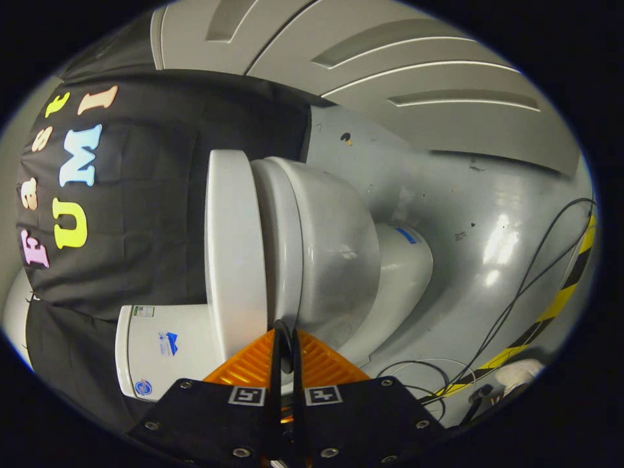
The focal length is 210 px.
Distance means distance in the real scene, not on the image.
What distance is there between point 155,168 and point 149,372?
0.966m

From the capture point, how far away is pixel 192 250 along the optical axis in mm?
993

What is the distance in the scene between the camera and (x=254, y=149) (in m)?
0.951

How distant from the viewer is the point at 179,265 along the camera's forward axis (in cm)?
98.6

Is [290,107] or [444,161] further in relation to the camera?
[290,107]

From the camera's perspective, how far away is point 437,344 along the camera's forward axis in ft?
1.077

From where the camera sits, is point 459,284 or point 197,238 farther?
point 197,238

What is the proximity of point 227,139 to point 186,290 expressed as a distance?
978mm

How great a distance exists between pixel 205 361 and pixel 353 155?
2.590 feet

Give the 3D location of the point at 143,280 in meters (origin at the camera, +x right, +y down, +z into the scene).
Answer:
(-0.963, 0.299, 0.916)

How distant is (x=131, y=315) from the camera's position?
38.2 centimetres

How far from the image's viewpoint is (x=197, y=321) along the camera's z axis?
0.448 meters

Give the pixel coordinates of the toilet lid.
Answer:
(234, 250)

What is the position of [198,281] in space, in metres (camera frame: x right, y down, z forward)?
(-0.642, 0.306, 1.063)

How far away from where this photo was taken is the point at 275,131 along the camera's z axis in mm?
972

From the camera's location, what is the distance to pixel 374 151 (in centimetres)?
58.4

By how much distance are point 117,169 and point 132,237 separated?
16.91 inches

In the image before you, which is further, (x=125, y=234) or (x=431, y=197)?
(x=125, y=234)
